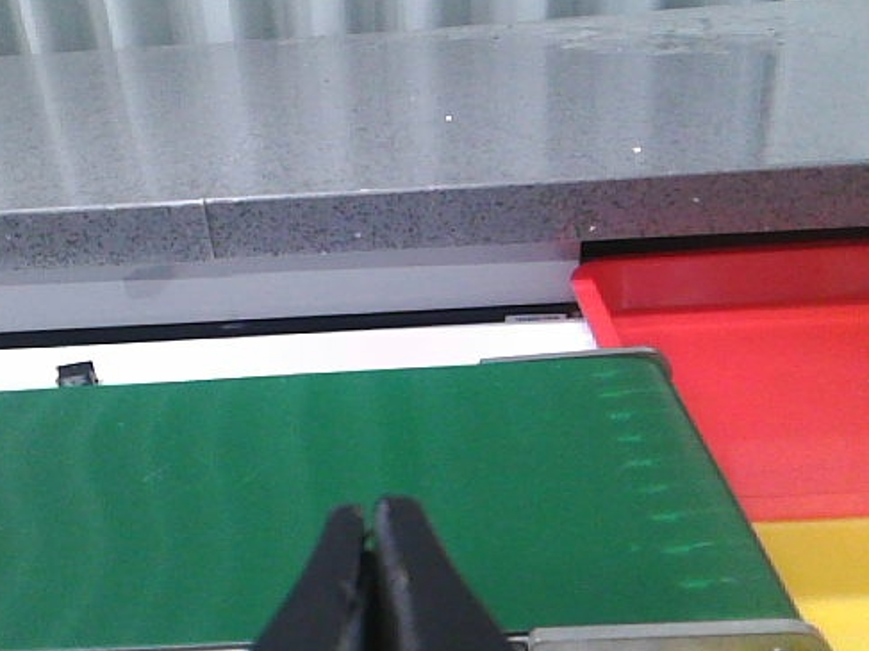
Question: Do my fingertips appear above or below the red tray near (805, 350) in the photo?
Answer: Below.

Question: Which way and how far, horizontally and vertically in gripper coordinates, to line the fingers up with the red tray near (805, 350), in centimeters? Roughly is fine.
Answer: Right 24cm, down 11cm.

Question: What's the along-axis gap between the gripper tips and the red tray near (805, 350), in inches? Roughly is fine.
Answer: 14in.

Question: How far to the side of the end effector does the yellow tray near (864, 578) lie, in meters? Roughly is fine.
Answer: Right 0.18m.

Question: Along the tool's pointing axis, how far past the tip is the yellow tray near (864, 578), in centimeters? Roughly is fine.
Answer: 18cm.

